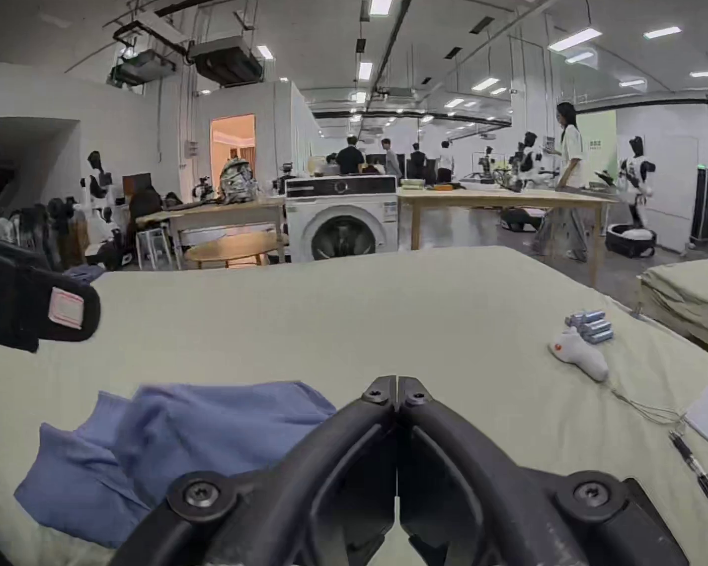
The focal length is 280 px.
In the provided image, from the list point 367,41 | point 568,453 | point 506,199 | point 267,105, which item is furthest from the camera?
point 367,41

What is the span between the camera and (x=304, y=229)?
4.841 feet

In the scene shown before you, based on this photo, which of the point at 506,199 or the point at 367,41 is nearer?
the point at 506,199

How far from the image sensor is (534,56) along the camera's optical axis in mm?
4126

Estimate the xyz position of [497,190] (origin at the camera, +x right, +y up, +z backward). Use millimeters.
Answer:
(936, 601, -1619)

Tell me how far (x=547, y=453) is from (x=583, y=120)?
226.33 inches

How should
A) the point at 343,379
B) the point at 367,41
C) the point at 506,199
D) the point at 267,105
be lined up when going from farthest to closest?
the point at 367,41, the point at 267,105, the point at 506,199, the point at 343,379

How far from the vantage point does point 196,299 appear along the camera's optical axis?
0.734m

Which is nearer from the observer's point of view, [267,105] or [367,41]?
[267,105]

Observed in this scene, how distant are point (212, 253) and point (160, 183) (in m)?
5.066

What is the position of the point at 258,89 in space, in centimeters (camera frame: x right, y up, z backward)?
(-230.9, 421.6, -515.0)

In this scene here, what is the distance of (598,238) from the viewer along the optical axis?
1.663 m

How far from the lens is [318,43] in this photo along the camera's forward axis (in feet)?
20.568

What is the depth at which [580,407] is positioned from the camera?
0.938ft

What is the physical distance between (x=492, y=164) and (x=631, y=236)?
4208mm

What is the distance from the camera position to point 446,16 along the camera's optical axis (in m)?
4.696

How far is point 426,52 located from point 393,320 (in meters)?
9.707

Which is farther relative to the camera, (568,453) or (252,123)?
(252,123)

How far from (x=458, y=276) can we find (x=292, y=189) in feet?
3.276

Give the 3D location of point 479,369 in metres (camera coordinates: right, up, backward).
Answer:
(0.199, -0.145, -0.417)

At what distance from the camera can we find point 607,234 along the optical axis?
259.5cm

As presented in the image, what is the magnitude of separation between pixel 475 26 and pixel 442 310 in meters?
8.731

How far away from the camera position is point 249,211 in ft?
5.055
